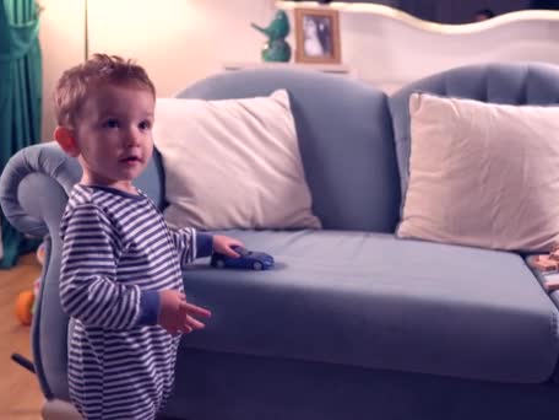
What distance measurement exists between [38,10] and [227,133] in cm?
177

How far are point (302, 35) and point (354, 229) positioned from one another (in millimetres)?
1205

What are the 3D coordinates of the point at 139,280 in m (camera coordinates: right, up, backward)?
(-0.24, -0.12, -1.17)

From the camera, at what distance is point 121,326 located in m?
1.08

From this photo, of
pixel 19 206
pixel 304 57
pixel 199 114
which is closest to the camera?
pixel 19 206

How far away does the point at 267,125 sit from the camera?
199 centimetres

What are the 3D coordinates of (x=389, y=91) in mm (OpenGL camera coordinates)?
(500, 539, -3023)

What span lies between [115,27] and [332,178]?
177cm

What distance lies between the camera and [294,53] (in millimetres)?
2988

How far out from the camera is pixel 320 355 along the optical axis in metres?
1.44

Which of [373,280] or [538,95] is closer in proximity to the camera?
[373,280]

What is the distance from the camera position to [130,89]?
45.5 inches

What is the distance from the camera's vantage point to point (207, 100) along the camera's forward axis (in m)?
2.16

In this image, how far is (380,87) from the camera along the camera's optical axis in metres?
3.02

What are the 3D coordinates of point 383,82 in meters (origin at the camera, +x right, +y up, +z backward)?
(0.47, 0.58, -3.03)

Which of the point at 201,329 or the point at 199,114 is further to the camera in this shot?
the point at 199,114

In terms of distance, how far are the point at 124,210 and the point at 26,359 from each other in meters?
1.03

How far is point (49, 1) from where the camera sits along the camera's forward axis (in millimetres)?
3349

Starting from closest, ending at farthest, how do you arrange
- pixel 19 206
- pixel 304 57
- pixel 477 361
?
pixel 477 361
pixel 19 206
pixel 304 57

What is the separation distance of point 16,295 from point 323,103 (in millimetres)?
1439

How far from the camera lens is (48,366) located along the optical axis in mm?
1586

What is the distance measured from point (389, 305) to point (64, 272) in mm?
664
